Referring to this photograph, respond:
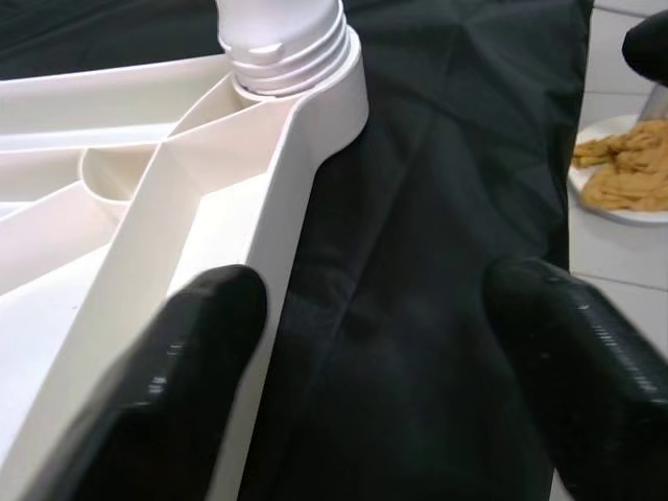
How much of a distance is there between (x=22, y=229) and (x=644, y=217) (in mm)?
1047

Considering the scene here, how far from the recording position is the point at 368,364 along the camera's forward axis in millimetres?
131

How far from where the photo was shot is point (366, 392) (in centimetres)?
12.7

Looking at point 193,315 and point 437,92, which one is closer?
point 193,315

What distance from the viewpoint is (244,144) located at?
6.89 inches

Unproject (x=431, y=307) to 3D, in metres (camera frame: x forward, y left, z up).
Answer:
(0.139, -0.031, -0.019)

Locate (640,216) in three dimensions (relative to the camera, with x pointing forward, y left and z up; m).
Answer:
(0.882, -0.635, 0.070)

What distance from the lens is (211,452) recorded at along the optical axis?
2.79 inches

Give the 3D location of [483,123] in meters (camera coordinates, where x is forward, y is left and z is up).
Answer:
(0.188, -0.065, 0.056)

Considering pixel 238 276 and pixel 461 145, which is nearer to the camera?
pixel 238 276

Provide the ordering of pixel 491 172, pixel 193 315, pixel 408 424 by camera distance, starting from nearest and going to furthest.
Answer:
pixel 193 315 → pixel 408 424 → pixel 491 172

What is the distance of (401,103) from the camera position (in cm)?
20.4

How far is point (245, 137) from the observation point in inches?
6.80

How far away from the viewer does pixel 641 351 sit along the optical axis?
6.1 centimetres

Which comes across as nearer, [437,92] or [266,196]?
[266,196]

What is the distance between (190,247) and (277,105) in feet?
0.224

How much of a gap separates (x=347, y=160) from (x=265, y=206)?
0.073 meters

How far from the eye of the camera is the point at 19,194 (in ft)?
0.723

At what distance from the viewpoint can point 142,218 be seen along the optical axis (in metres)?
0.162

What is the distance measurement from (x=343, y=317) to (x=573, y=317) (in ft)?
0.271

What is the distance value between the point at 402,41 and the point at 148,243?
17.3 cm

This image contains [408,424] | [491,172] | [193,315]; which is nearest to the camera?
[193,315]

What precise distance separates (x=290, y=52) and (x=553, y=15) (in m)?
0.157
